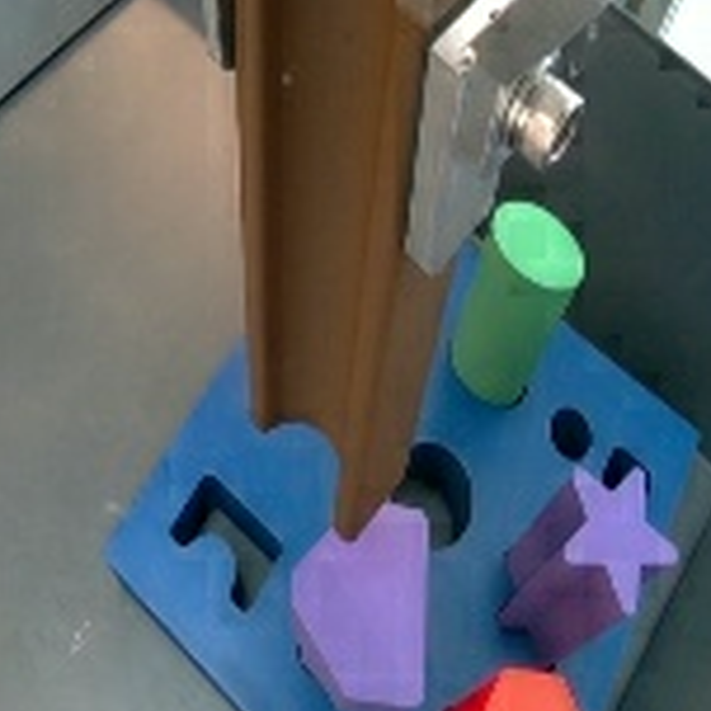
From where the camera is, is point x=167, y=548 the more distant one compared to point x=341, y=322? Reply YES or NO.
YES
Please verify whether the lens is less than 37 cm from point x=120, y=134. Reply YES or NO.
NO
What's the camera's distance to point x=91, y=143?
50.4 cm, roughly.
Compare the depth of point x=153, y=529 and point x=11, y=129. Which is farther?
Probably point x=11, y=129.
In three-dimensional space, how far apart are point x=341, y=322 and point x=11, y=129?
approx 41.1 cm
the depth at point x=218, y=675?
Around 35.7 cm.
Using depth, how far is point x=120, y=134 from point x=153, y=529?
I get 23.7 cm.
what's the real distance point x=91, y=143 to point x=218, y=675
Straight line: 29.7 cm.
